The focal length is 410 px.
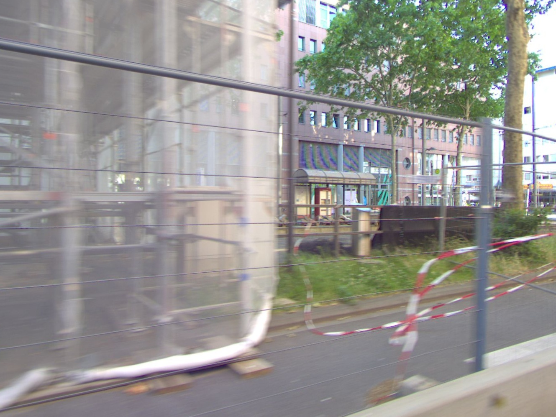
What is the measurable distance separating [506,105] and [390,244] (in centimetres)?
421

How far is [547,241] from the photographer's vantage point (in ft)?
34.0

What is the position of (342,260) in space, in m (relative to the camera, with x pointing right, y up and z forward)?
(1.07, -0.83, 7.10)

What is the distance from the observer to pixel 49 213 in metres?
3.28

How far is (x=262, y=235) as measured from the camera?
5.19 m

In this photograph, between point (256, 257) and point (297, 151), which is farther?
point (297, 151)

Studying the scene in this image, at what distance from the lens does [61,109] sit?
9.82ft

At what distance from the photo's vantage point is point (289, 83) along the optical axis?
196 centimetres

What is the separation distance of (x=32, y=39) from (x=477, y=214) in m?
2.78

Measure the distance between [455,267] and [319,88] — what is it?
6877mm

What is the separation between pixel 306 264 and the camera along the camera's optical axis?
639 centimetres

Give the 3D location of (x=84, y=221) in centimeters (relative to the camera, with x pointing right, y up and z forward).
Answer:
(-151, -9, 310)

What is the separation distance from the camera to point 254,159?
4933 millimetres

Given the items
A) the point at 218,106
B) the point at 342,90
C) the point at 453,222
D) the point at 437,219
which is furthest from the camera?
the point at 453,222

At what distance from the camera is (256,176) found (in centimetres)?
499

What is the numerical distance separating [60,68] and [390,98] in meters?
2.41

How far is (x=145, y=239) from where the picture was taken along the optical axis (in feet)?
11.1

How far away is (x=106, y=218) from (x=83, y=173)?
39 centimetres

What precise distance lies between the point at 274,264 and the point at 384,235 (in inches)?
121

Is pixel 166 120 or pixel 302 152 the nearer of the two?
pixel 166 120

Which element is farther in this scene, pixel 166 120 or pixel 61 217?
pixel 166 120

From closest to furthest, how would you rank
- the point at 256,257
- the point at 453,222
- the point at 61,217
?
the point at 61,217 → the point at 256,257 → the point at 453,222

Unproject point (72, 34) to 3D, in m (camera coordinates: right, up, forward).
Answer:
(-0.70, 0.57, 1.32)
